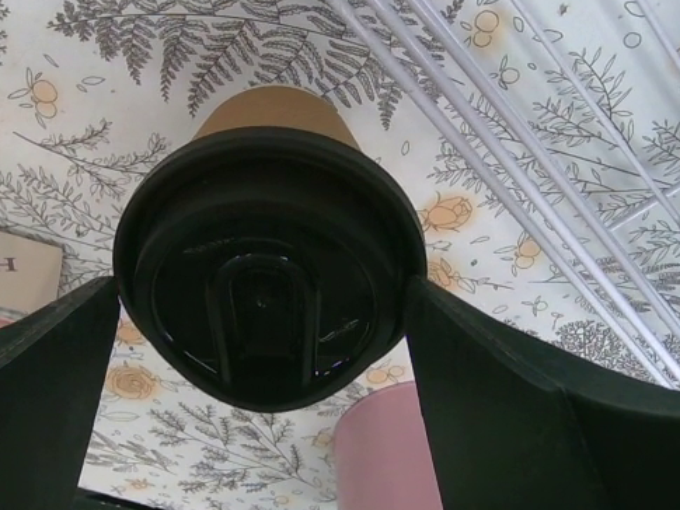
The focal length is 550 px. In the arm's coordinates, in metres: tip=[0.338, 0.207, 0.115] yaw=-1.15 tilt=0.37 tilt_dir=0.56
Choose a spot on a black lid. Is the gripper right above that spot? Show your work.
Black lid: at (268, 247)
Where the gripper would land: (258, 288)
Offset right in the image: about 0.002 m
Offset up in the image: about 0.015 m
Image right, in the arm's axes = (cos(yaw), sin(yaw)) = (cos(-1.15), sin(-1.15)) = (0.408, -0.913)
Image up, in the arm's axes = (-sin(yaw), cos(yaw)) = (0.913, 0.408)
Move = offset right * image right + offset up * image up = 0.002 * (0.408, -0.913) + 0.015 * (0.913, 0.408) = (0.015, 0.004) m
Goal = tip + move = (0.338, 0.207) + (0.015, 0.004) = (0.353, 0.211) m
Length of the move = sqrt(0.015^2 + 0.004^2) = 0.016 m
Lined up (within 0.02 m)? 0.016 < 0.02, so yes
